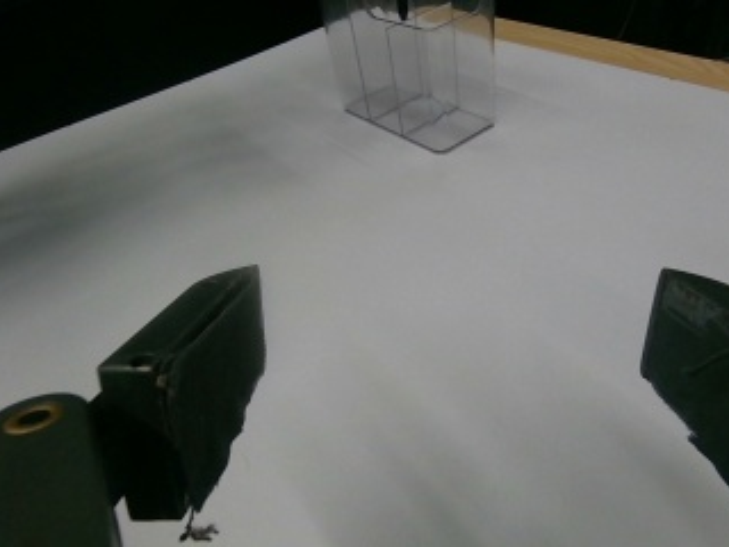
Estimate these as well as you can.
| the point at column 153, row 226 depth (cm) | 35 |
| the point at column 153, row 336–the point at column 153, row 226 distance (cm) | 30 |
| estimated depth of the point at column 326, row 156 (cm) | 37 |
